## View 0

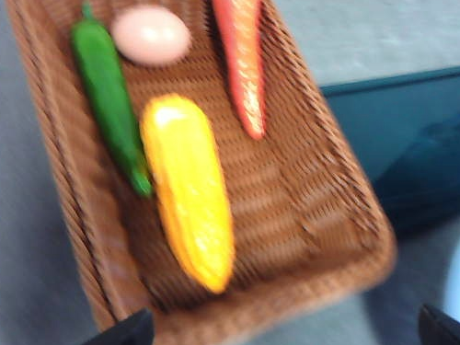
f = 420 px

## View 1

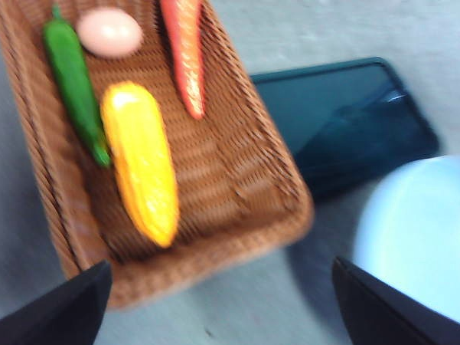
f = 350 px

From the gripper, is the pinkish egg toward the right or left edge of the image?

left

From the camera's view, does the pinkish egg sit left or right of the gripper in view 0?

left

